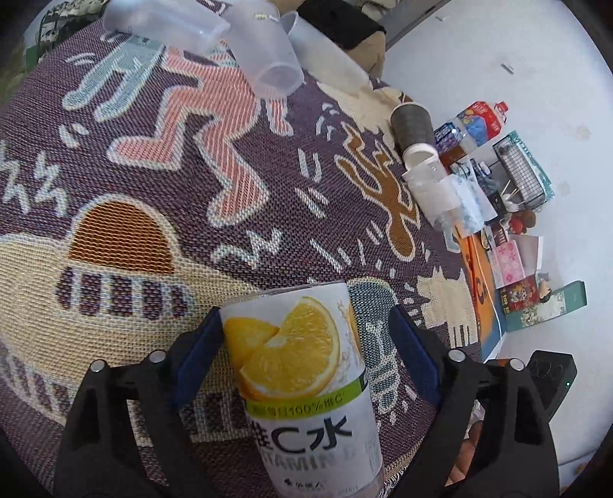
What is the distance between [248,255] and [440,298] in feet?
0.84

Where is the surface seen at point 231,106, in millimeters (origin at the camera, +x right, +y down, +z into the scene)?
(-69, -129, 183)

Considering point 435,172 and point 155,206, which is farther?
point 435,172

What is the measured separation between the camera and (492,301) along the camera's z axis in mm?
479

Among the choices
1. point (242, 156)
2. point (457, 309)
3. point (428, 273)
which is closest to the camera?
point (242, 156)

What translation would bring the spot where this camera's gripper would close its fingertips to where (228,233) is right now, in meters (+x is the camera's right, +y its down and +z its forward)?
(-0.048, -0.043, 0.011)

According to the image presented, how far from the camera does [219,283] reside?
0.13m

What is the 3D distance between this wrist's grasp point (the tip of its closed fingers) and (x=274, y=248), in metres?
0.05

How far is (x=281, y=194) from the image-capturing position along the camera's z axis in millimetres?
176

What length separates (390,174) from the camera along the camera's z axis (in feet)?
1.01

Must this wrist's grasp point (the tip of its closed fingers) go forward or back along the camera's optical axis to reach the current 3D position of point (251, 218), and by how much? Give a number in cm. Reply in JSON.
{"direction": "forward", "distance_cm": 2.6}

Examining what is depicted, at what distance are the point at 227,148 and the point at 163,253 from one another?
9.7 cm

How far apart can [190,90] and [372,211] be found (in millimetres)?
221

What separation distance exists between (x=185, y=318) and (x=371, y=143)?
325 mm

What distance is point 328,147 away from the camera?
24.4cm

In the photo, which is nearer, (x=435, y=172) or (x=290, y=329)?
(x=290, y=329)

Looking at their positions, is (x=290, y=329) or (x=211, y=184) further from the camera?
(x=211, y=184)

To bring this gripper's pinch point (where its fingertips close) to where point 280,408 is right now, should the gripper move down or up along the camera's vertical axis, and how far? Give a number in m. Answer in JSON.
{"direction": "down", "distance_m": 0.027}

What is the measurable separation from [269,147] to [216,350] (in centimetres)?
16.6

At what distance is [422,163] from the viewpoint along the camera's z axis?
286mm

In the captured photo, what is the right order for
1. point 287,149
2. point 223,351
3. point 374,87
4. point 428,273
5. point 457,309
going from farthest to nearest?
point 374,87 > point 457,309 > point 428,273 > point 287,149 > point 223,351

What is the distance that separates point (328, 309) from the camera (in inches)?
3.50

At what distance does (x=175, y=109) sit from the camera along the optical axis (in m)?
0.15

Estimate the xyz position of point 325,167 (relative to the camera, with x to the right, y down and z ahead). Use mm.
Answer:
(18, -77, 225)

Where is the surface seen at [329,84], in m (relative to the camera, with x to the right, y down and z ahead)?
(0.039, -0.275, 0.332)

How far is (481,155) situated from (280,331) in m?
1.12

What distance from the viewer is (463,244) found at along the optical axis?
443 mm
